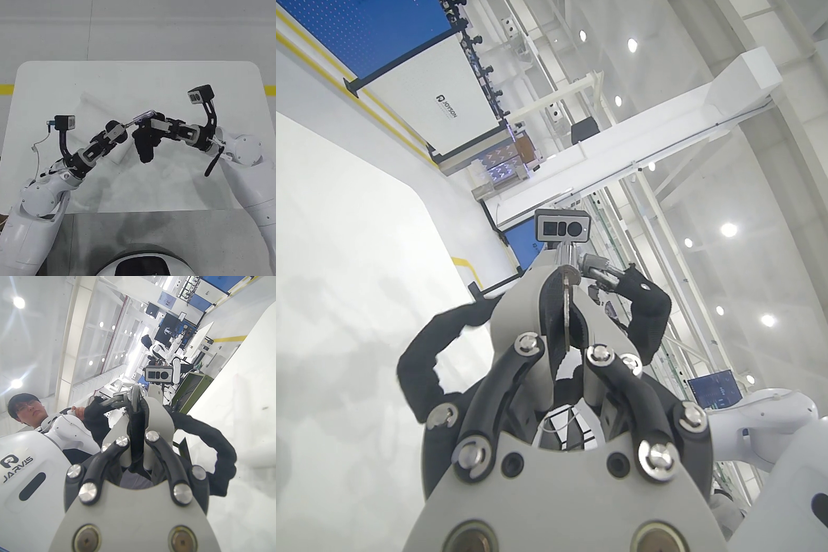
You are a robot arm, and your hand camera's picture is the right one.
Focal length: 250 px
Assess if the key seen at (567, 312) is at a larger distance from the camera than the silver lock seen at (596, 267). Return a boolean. False
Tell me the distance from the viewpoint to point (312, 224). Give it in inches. 12.8 in
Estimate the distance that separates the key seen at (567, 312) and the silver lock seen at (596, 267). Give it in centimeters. 6.3 cm
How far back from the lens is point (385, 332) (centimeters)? 36.0 cm
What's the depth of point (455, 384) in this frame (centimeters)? 45.3 cm
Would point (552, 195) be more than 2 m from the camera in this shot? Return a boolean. True
